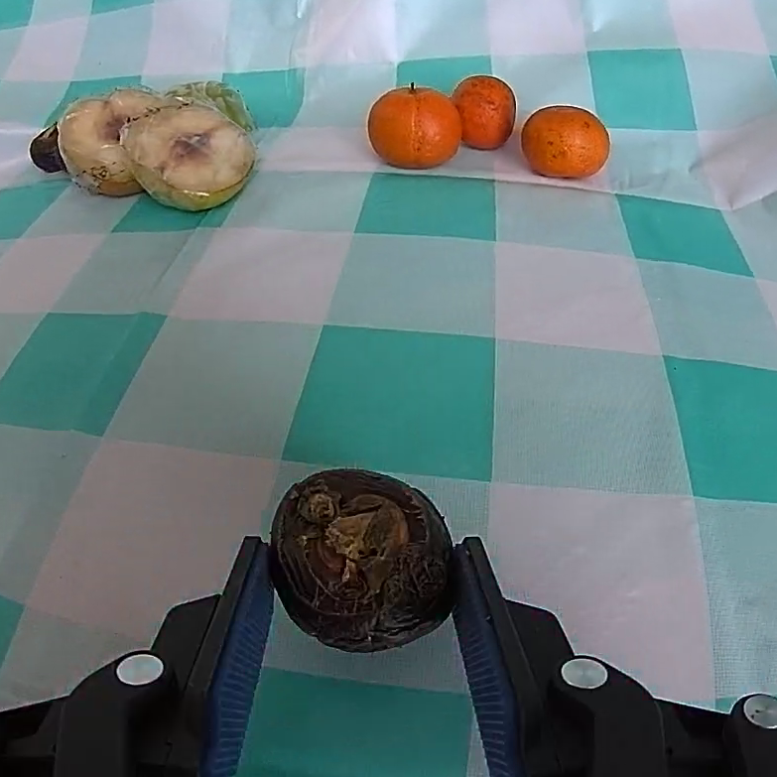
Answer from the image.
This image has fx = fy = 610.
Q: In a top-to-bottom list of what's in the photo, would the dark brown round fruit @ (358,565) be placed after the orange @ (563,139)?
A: yes
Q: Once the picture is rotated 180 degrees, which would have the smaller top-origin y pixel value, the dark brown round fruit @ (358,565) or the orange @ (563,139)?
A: the dark brown round fruit
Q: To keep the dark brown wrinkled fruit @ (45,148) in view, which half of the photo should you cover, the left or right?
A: right
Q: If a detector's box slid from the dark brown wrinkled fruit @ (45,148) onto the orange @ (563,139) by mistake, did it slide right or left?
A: right
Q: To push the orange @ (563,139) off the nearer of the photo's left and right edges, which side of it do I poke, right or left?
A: left
